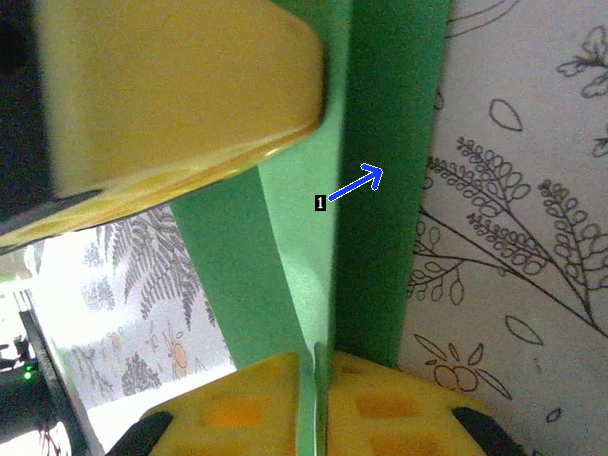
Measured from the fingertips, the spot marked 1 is 52 millimeters away.
